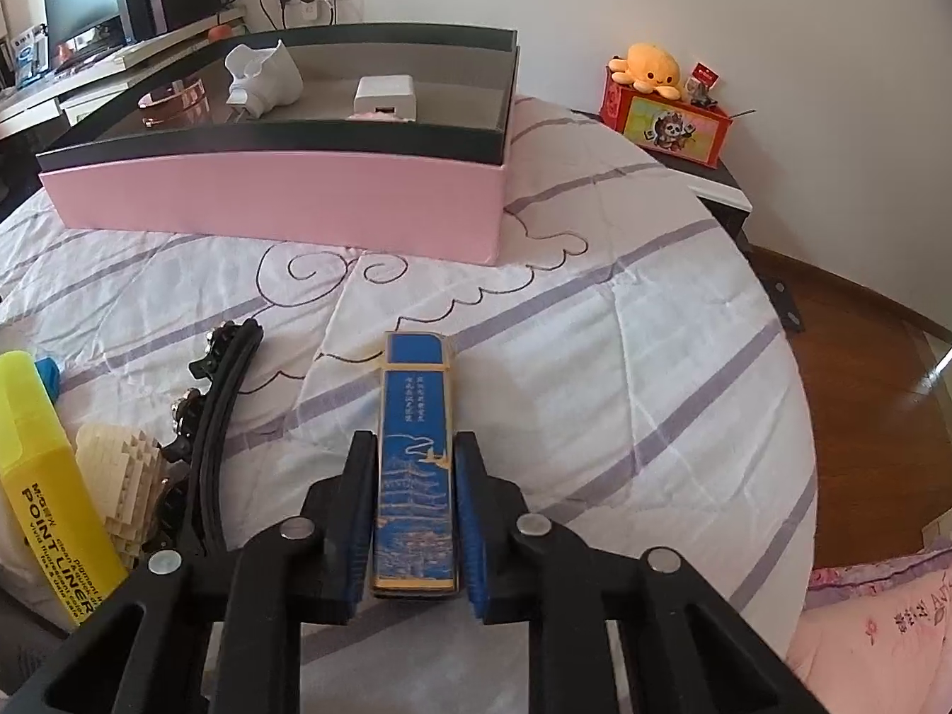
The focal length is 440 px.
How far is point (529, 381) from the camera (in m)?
0.139
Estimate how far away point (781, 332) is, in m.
0.151
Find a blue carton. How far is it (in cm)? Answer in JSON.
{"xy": [413, 550], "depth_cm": 8.7}
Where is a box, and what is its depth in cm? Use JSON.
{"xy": [676, 128], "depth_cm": 87.0}
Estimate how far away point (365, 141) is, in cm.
15.0
